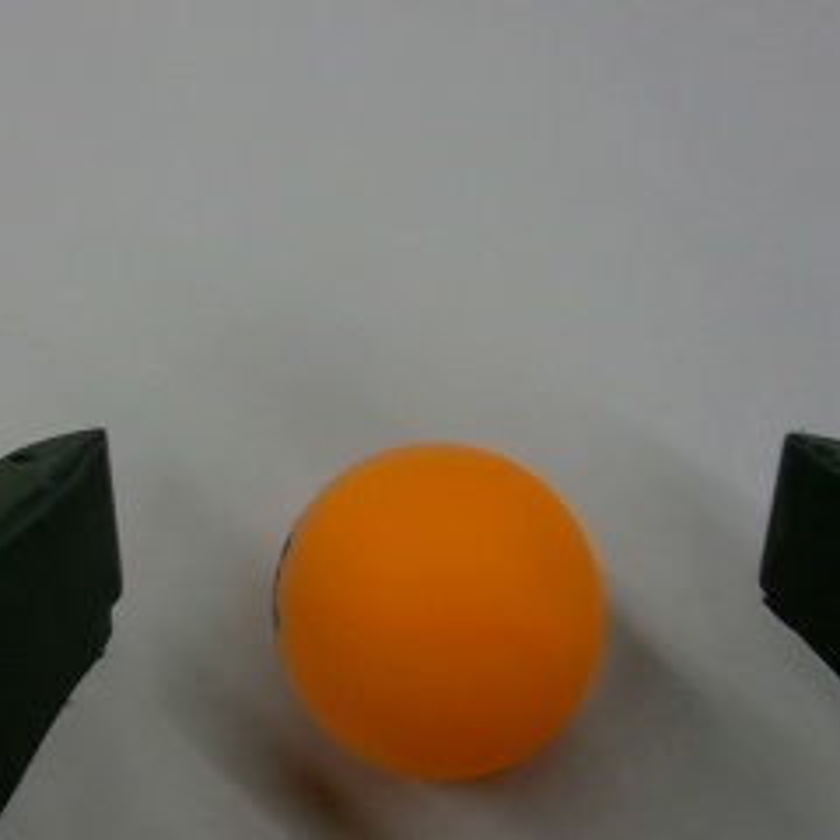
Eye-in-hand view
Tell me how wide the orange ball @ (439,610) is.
3.8cm
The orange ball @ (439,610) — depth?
8.0cm
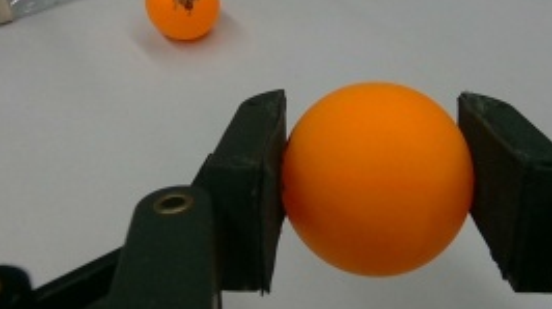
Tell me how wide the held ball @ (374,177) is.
3.6cm
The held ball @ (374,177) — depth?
7.6cm
